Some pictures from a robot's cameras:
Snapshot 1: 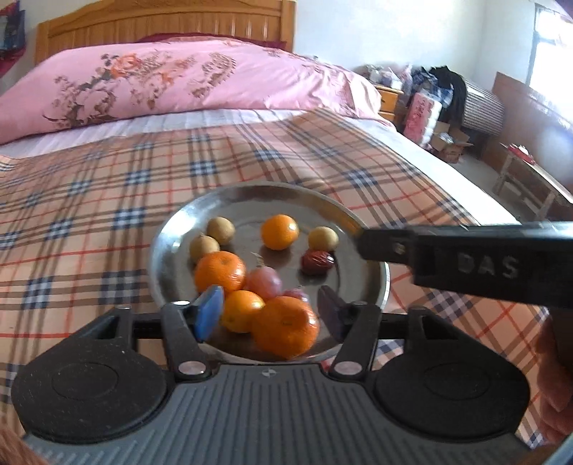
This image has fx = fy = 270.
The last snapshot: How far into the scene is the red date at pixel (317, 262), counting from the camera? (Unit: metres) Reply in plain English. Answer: That's 0.238 m.
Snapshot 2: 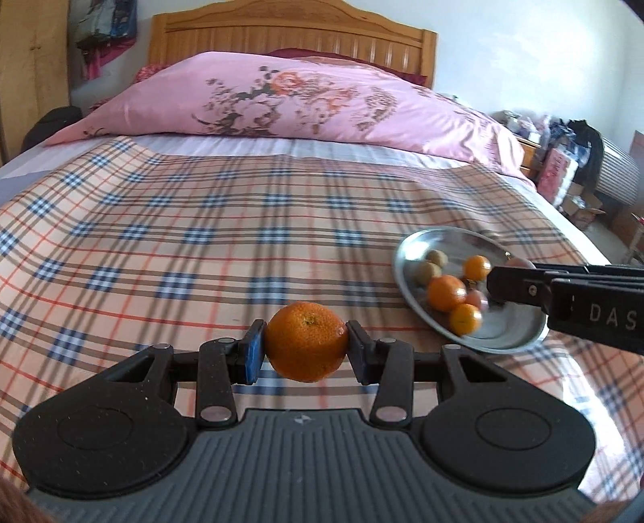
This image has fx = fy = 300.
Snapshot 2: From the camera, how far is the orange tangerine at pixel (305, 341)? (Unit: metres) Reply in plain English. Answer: 0.122 m or so.
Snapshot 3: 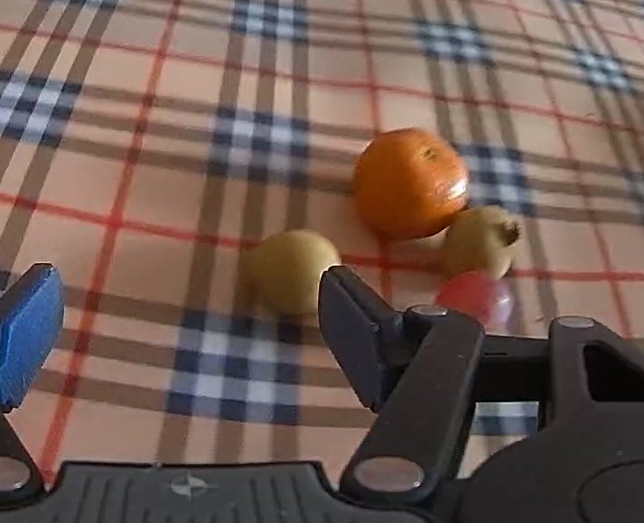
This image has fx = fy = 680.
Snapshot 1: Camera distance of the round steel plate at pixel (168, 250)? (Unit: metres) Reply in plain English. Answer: That's 0.228 m.
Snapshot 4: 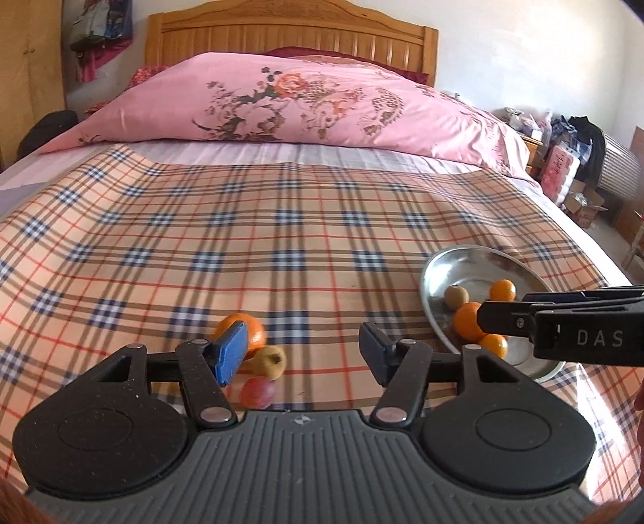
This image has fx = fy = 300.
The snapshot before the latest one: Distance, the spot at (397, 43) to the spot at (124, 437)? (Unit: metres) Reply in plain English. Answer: I'd say 0.242 m.
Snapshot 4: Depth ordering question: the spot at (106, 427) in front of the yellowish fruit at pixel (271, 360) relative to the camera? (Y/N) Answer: Y
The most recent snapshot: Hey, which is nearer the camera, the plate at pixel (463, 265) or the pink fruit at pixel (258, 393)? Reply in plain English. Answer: The pink fruit is nearer the lens.
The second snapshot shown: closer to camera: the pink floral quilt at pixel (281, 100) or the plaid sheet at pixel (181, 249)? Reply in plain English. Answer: Going with the plaid sheet.
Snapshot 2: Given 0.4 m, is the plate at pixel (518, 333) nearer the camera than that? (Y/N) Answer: Y
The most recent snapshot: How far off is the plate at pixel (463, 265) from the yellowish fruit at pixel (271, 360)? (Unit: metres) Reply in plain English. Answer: It's about 0.270 m.
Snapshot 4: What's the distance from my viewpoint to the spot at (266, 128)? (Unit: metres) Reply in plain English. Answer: 0.718 m from the camera.
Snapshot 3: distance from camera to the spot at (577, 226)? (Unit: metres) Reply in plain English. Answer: It's roughly 0.279 m from the lens.
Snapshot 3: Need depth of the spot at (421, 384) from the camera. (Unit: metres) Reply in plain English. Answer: That's 0.085 m.
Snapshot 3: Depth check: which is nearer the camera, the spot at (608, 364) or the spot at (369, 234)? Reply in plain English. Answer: The spot at (608, 364) sits closer.
